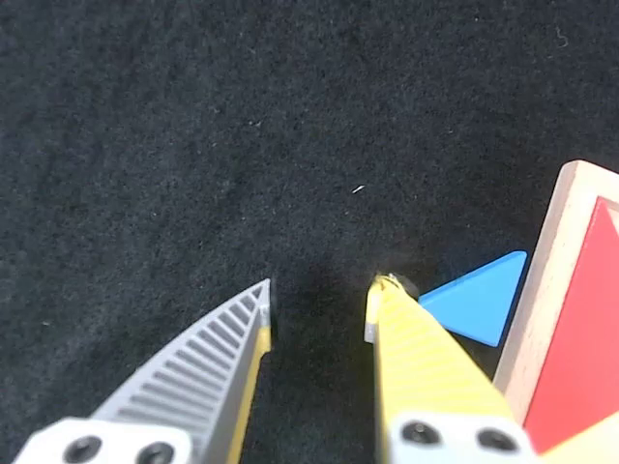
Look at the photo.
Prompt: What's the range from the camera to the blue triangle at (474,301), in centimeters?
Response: 14.6 cm.

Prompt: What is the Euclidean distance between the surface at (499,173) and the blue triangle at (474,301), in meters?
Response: 0.045 m.

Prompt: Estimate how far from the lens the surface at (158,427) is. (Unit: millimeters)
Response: 77 mm.

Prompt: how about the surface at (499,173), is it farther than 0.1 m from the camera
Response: Yes.

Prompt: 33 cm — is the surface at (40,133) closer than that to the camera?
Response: Yes.

